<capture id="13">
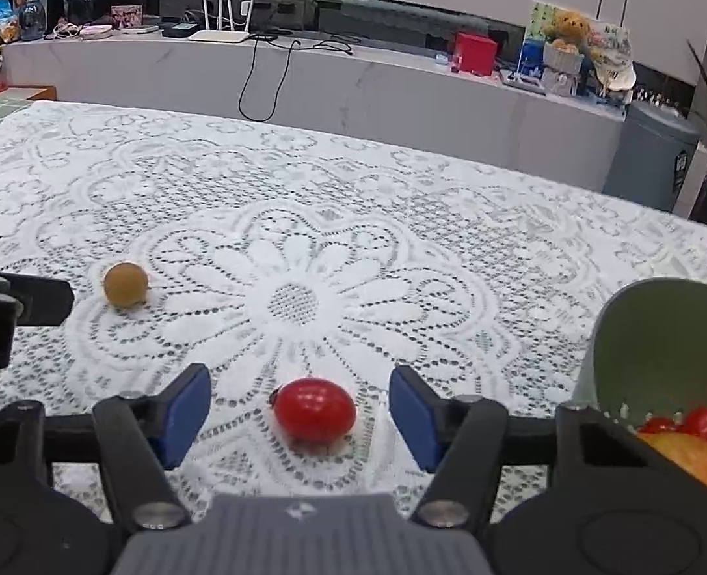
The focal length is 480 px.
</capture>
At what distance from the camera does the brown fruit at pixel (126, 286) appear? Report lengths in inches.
around 9.9 in
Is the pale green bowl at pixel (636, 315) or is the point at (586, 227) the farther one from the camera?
the point at (586, 227)
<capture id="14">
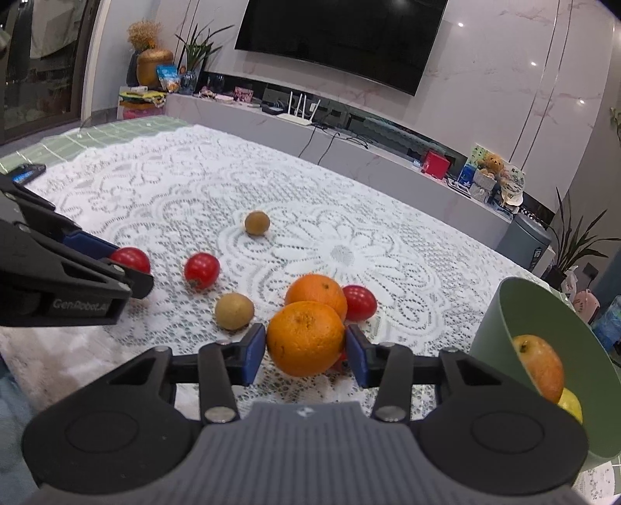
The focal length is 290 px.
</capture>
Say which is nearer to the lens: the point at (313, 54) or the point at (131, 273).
the point at (131, 273)
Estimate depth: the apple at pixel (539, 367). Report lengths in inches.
around 5.0 in
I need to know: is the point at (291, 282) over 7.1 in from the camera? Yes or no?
yes
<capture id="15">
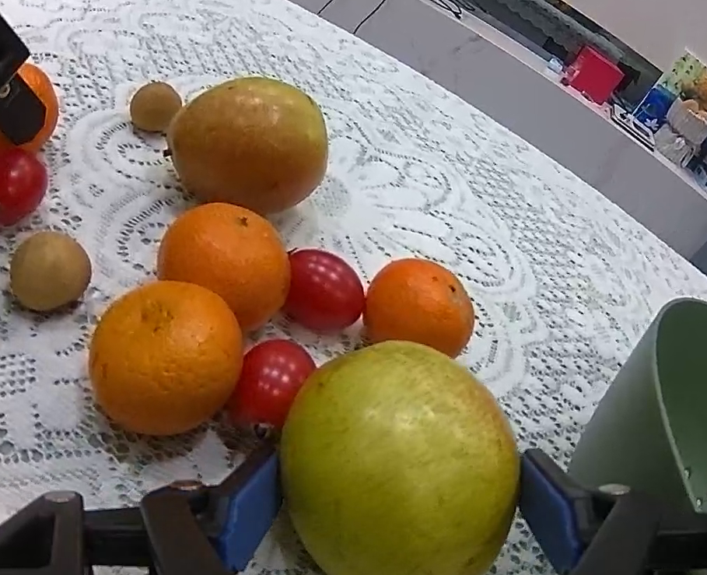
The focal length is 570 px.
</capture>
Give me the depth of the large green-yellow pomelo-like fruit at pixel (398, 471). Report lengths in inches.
around 4.5 in
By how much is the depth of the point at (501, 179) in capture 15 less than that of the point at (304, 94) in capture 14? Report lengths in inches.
47.7 in
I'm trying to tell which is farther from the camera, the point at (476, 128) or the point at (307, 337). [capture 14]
the point at (476, 128)
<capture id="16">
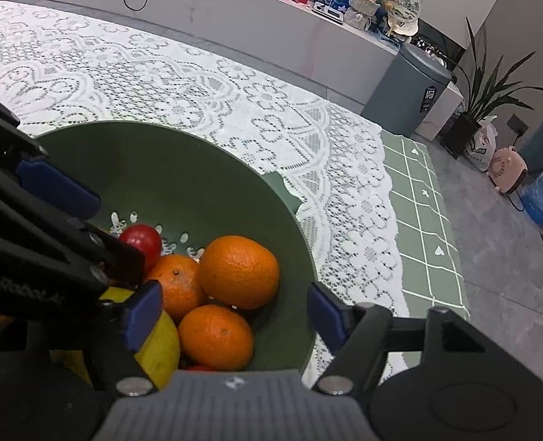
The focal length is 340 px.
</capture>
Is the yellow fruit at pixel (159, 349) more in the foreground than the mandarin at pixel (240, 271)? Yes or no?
yes
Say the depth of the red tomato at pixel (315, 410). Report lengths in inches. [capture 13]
around 7.8 in
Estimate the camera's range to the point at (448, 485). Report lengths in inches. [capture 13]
around 2.7 in
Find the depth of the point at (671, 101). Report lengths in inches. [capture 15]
around 59.4 in
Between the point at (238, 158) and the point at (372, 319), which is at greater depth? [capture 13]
the point at (238, 158)
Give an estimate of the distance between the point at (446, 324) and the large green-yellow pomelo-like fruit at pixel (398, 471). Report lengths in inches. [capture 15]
around 4.1 in
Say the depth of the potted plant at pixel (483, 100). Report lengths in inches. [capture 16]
around 57.1 in
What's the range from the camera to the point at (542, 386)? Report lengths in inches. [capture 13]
around 10.2 in
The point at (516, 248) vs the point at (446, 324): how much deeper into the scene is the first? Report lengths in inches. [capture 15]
around 5.7 in
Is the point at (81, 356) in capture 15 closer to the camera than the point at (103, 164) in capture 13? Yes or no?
yes
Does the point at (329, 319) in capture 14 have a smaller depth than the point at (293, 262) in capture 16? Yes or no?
yes
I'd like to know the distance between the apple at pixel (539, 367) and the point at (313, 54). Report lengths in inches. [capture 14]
around 73.6 in
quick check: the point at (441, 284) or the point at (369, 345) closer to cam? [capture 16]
the point at (369, 345)
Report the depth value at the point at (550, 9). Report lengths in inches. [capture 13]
around 55.4 in
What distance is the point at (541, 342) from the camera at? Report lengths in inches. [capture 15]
around 11.4 in
